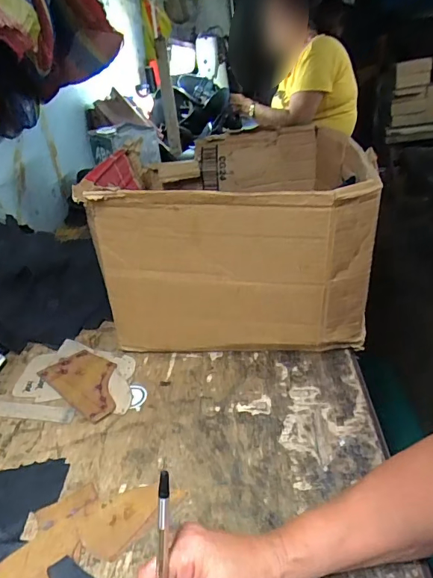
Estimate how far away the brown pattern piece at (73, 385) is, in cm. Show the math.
Edges: (59, 359), (114, 410)
Physical size ≈ 9.9 cm
Size in pixels = sqrt((114 - 59)^2 + (410 - 359)^2) = 75 px
Focal length ≈ 430 px
Distance from the camera = focal length * physical size / size in pixels = 430 * 9.9 / 75 = 56.8 cm
